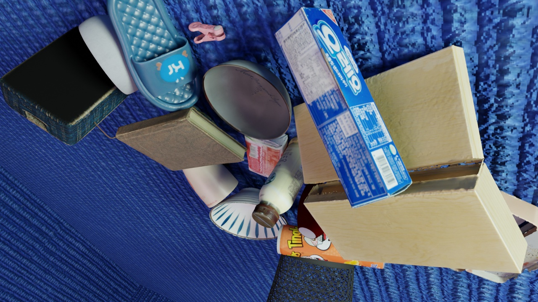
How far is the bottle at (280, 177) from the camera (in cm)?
63.0
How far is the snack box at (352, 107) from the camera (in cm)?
43.8
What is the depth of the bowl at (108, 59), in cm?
63.9
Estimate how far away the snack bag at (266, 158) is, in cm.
71.5
